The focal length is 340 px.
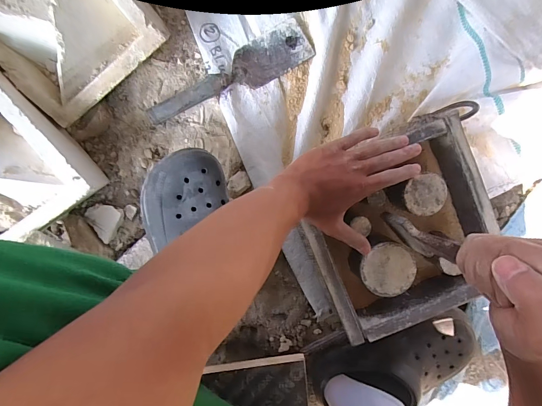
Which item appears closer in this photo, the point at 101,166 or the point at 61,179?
the point at 61,179

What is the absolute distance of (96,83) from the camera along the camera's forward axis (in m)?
0.467

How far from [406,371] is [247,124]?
0.438 meters

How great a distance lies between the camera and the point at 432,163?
0.487m

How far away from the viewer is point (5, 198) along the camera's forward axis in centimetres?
45.5

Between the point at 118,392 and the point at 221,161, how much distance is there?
43.3cm

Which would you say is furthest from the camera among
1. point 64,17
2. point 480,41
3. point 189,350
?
point 480,41

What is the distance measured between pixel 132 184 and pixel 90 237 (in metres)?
0.102

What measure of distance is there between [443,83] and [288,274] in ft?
1.287

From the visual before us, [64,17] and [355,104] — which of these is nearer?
[64,17]

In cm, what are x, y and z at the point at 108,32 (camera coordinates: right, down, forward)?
(-22.9, -24.0, 47.5)

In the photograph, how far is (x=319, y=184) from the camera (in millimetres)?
385

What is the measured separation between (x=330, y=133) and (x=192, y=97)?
224 mm

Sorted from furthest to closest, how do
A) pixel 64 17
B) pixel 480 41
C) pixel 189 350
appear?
pixel 480 41, pixel 64 17, pixel 189 350

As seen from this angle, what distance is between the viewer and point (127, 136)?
0.537 metres

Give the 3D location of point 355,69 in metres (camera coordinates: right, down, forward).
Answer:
(0.134, -0.212, 0.533)

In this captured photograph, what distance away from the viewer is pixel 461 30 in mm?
524

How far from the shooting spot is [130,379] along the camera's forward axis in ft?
0.436

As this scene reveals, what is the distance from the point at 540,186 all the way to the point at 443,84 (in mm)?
238

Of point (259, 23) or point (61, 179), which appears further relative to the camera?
point (259, 23)

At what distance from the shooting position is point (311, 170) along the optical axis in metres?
0.393

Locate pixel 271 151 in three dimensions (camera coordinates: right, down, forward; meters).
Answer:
(0.000, -0.081, 0.530)

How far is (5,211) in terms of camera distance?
0.455 metres
